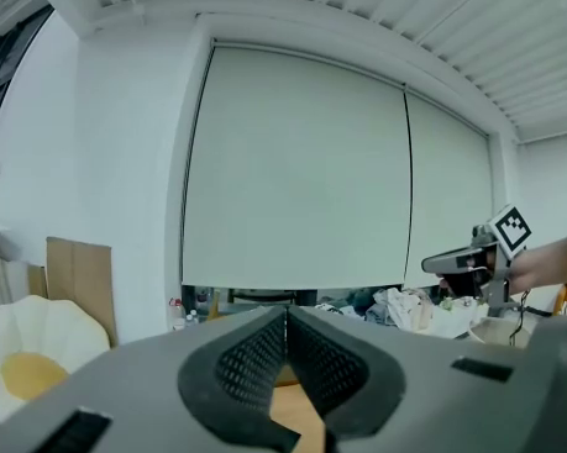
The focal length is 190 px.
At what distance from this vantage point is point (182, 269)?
1.152 m

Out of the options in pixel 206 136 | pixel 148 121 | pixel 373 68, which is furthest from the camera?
pixel 373 68

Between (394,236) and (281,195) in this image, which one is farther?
(394,236)

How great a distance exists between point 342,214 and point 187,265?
1136 millimetres

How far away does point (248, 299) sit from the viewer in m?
1.845

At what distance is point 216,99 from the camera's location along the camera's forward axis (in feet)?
3.663

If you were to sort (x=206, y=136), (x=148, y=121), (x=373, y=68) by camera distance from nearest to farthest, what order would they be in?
(x=148, y=121) → (x=206, y=136) → (x=373, y=68)

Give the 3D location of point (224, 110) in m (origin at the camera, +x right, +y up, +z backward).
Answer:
(-0.418, 0.805, -1.132)

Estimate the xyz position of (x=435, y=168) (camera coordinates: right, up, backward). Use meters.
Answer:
(1.478, 0.549, -1.459)

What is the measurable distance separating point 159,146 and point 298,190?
0.901 m

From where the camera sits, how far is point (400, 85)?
4.385ft

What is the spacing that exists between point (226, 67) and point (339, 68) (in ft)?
3.065

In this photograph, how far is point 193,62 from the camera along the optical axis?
875 millimetres

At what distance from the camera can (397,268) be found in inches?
56.09

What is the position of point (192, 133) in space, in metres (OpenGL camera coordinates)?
(-0.621, 0.620, -1.102)

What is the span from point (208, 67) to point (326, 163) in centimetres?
117.7

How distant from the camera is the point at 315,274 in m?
1.304

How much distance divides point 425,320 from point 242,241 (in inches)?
63.52

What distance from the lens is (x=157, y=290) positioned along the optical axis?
931mm

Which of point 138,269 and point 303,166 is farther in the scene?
point 303,166

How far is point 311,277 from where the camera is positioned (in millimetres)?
1300

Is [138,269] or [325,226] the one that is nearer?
[138,269]

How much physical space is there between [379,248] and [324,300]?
0.761 meters
